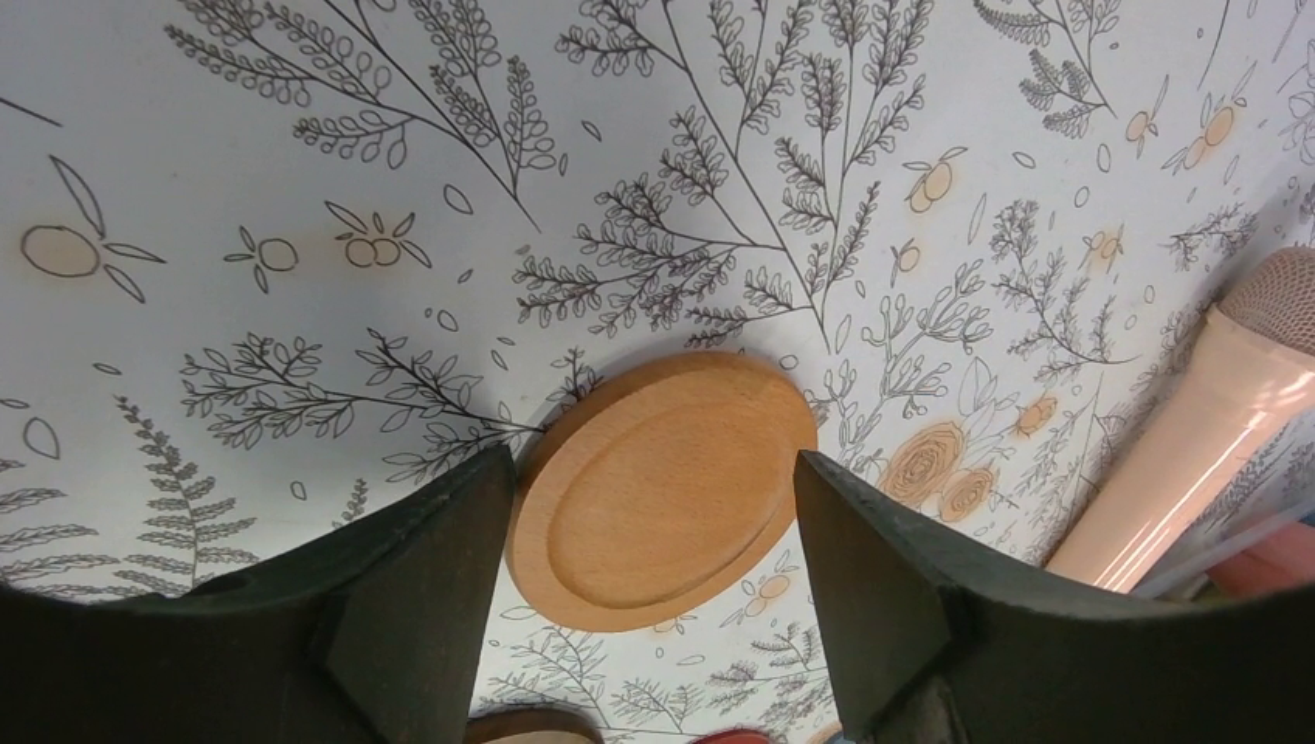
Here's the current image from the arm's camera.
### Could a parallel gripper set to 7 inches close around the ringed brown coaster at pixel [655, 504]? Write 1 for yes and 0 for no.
1

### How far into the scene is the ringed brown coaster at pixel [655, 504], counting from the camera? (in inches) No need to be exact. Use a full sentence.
Relative to the camera, the ringed brown coaster at pixel [655, 504] sits at a depth of 7 inches.

